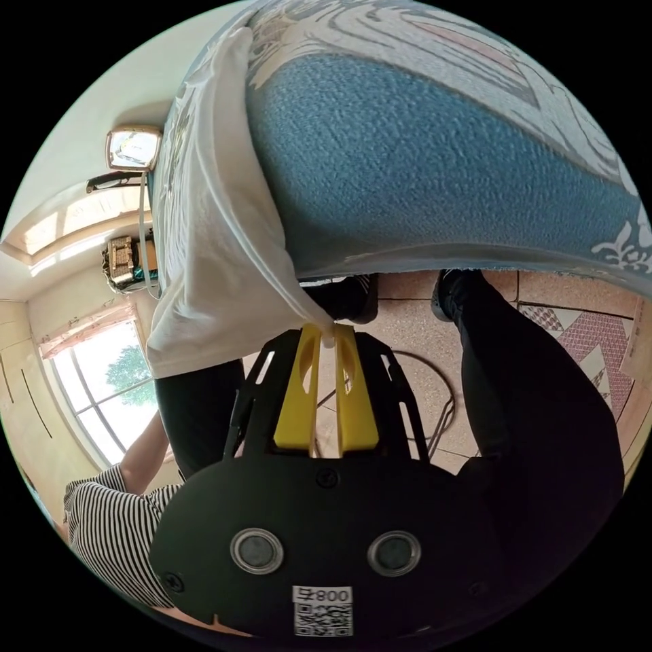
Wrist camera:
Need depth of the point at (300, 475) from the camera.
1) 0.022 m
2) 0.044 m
2
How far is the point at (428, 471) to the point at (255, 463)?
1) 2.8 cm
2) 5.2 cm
2
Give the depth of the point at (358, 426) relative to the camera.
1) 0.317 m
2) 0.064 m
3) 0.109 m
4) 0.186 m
2
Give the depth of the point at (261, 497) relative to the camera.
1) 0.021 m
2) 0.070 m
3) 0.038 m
3
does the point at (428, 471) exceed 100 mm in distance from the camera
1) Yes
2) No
2
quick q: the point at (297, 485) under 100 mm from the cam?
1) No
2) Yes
2
